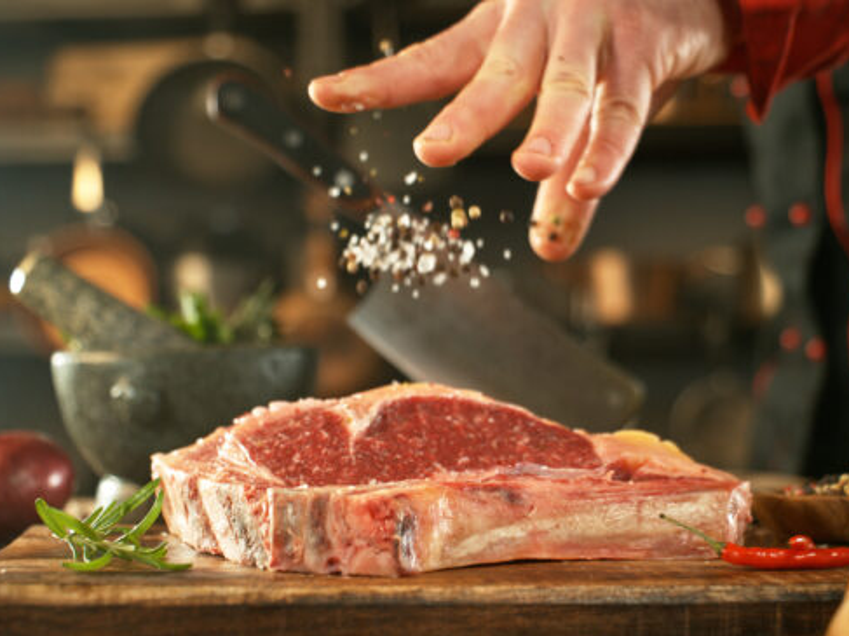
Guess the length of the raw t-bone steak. around 0.231m
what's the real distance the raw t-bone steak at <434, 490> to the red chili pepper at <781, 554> Around 0.130m.
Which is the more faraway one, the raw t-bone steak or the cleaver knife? The cleaver knife is the more distant one.
